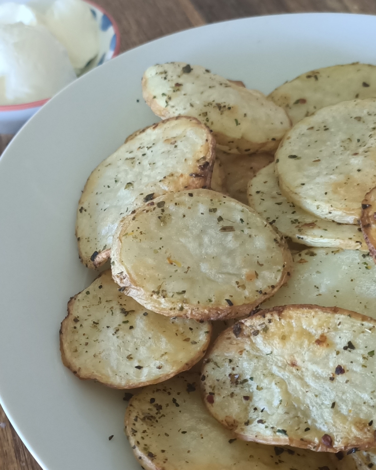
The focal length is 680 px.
Width across the oval potato slice at pixel (198,255), please. No need to be exact. Use a full sentence. Width-wise, the oval potato slice at pixel (198,255) comes in at 0.05 meters.
Could you estimate how far the oval potato slice at pixel (198,255) is from the camera? No need to be exact. Use a full sentence. The depth of the oval potato slice at pixel (198,255) is 0.26 meters.
